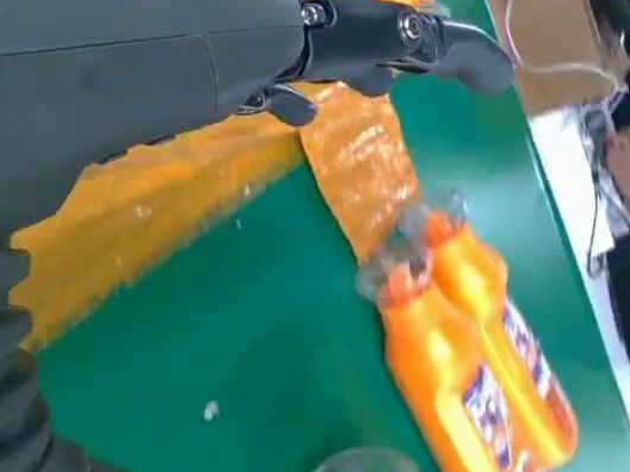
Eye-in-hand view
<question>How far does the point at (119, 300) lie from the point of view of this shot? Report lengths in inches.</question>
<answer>10.9 in</answer>
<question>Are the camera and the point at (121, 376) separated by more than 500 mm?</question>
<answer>no</answer>
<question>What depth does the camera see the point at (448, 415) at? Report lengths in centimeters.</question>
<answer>36.9 cm</answer>
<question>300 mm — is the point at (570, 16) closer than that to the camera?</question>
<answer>no</answer>
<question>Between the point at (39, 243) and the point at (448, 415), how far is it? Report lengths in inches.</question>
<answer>11.1 in</answer>
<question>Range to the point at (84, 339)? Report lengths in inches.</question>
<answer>10.3 in</answer>
